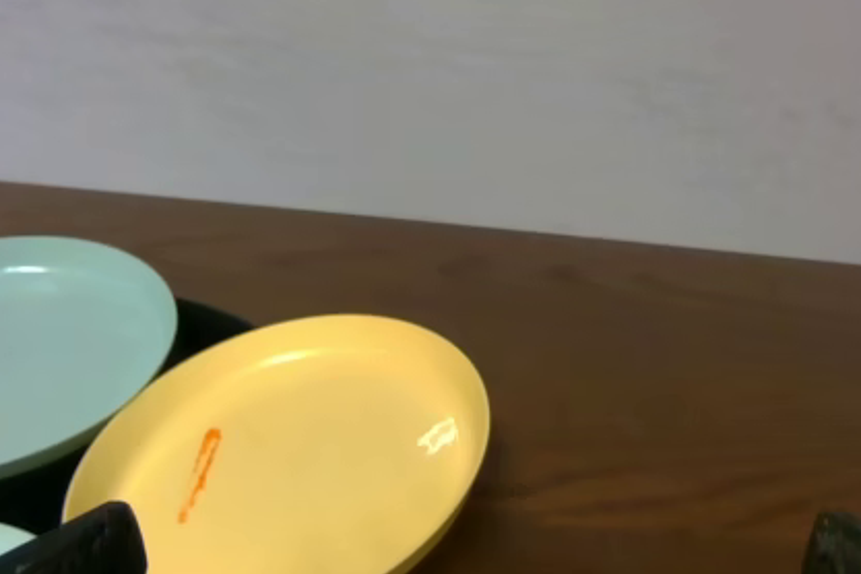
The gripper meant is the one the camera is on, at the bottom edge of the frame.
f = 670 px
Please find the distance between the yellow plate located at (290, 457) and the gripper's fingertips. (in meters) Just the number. 0.24
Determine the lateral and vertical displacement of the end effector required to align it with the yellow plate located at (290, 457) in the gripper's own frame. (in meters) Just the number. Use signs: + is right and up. (-0.09, -0.12)
